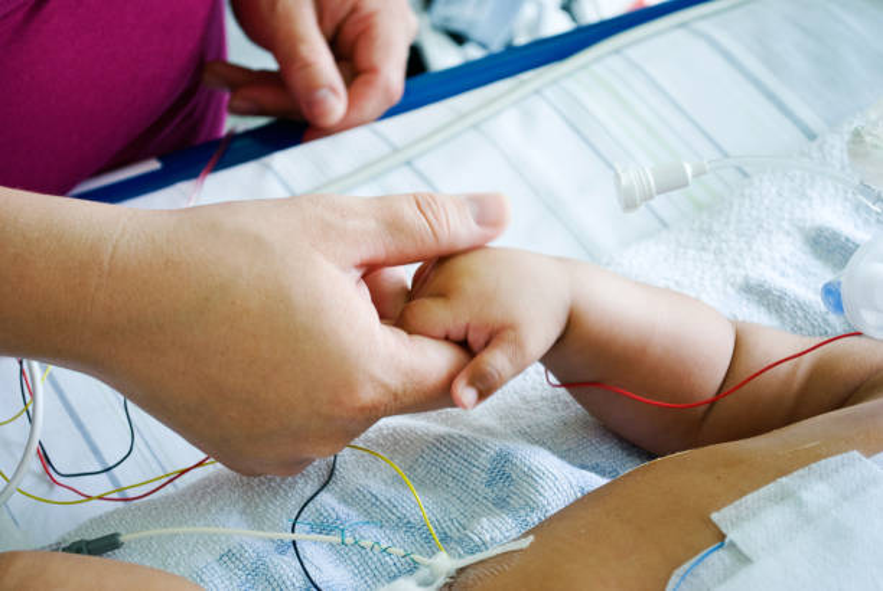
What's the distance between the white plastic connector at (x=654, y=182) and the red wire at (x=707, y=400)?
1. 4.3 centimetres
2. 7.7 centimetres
2. 7.7 centimetres
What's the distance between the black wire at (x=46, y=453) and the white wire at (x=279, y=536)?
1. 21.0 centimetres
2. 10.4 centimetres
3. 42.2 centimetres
2. 10.4 centimetres
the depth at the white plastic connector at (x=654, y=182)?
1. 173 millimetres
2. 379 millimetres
2. 379 millimetres
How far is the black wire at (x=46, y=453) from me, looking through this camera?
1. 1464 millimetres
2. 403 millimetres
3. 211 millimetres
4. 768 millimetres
2. 403 millimetres
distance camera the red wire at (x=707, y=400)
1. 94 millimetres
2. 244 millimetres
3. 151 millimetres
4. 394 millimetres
4. 394 millimetres
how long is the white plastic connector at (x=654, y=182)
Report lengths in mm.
31 millimetres
